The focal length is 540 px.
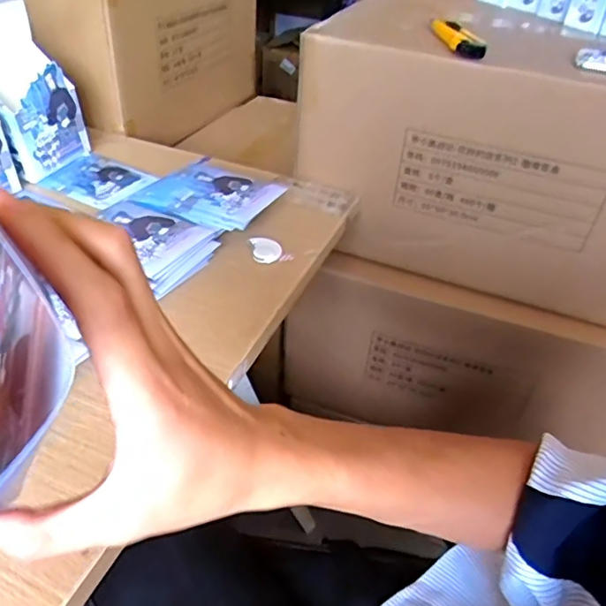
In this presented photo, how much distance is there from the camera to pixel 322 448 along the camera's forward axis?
27.6 cm

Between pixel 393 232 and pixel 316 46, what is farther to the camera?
pixel 393 232

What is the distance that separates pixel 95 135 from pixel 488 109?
605 millimetres

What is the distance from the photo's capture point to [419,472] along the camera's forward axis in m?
0.305

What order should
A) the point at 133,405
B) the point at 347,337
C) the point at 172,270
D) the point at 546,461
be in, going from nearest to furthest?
the point at 133,405 < the point at 546,461 < the point at 172,270 < the point at 347,337

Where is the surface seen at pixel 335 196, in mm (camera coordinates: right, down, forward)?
(45, -147, 751)

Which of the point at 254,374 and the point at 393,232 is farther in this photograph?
the point at 254,374

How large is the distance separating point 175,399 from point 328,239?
0.487 metres

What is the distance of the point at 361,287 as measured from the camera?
80.1cm

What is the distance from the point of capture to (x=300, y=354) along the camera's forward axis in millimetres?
929

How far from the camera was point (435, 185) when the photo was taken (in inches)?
28.08

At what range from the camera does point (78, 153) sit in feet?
2.608

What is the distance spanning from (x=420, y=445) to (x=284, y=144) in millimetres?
774

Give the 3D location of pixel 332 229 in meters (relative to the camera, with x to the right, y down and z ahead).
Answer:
(0.038, -0.094, 0.695)

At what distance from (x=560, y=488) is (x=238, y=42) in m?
1.059

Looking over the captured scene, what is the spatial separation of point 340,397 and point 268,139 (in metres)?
0.513

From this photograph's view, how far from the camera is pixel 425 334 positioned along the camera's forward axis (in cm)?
81.8

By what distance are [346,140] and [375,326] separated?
0.925ft

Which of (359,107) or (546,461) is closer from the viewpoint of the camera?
(546,461)

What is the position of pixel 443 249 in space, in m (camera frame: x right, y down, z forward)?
(0.196, -0.075, 0.760)

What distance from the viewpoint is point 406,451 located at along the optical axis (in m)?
0.309

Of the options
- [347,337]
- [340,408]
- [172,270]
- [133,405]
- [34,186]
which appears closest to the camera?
[133,405]

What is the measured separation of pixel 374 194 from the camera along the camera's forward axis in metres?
0.761
